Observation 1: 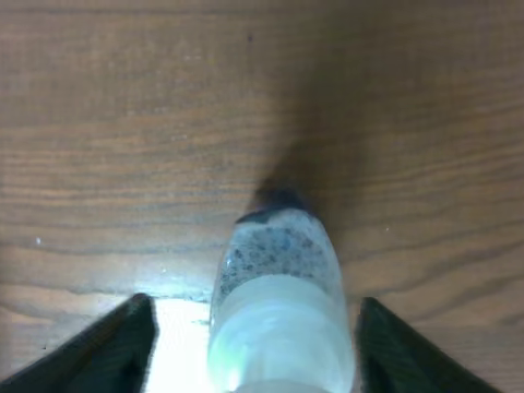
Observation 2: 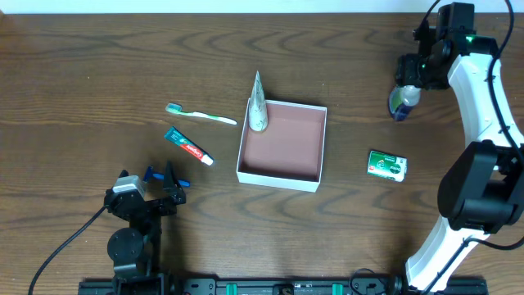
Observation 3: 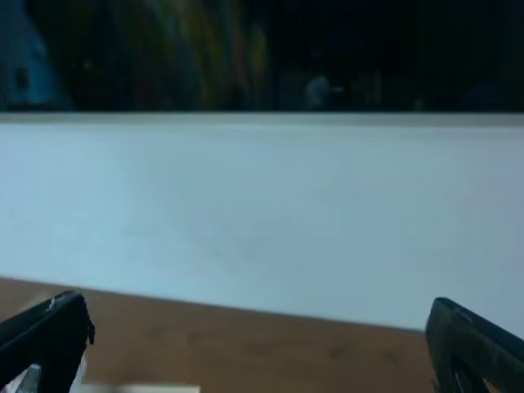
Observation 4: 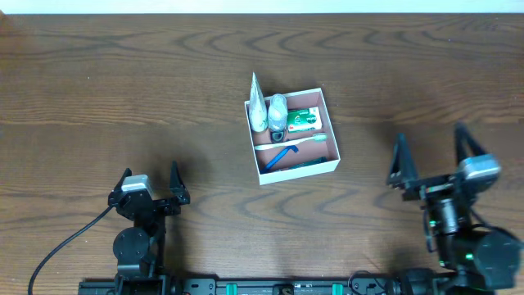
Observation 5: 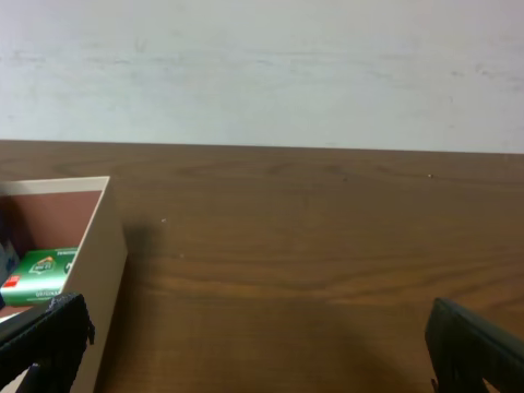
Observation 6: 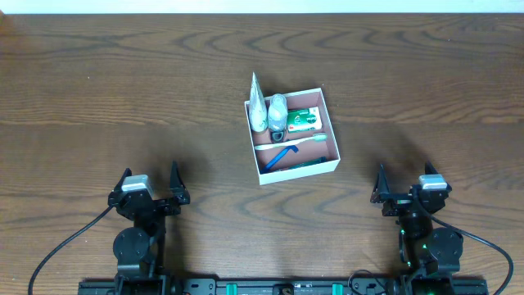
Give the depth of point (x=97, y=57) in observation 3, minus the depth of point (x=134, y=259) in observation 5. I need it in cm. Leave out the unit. 29.5
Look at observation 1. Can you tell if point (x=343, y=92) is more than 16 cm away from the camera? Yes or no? yes
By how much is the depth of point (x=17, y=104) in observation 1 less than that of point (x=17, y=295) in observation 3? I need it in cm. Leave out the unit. 52.2
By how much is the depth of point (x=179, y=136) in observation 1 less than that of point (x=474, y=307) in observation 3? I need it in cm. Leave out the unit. 39.5
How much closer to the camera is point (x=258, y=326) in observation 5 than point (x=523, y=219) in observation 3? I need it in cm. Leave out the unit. 26.2
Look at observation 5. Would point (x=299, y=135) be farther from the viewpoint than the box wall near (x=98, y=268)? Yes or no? yes
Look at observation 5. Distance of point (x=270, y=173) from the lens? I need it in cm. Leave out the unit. 52.8
